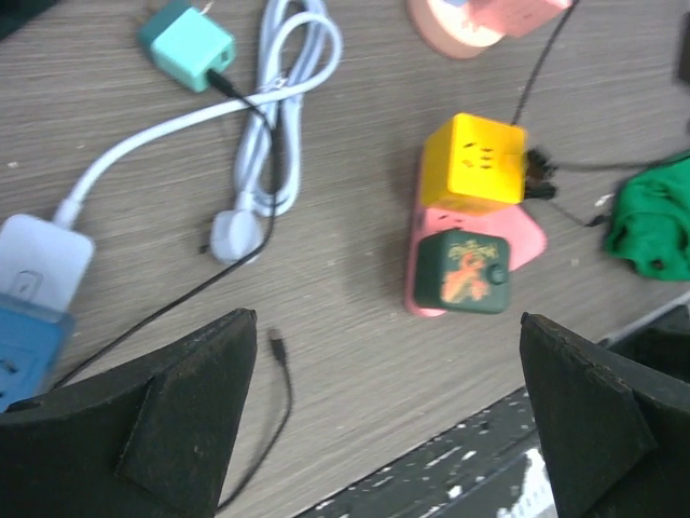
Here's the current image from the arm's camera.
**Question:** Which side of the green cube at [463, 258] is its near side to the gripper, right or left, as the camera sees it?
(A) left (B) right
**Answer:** (A) left

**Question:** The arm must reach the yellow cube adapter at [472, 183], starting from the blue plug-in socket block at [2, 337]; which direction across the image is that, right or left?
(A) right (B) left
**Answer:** (A) right

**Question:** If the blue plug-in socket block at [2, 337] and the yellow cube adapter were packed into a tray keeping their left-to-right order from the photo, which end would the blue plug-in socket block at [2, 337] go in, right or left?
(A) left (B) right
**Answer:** (A) left

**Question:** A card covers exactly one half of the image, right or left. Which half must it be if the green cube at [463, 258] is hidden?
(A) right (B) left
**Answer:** (A) right

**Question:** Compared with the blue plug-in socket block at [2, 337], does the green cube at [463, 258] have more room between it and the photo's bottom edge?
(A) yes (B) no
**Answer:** (A) yes

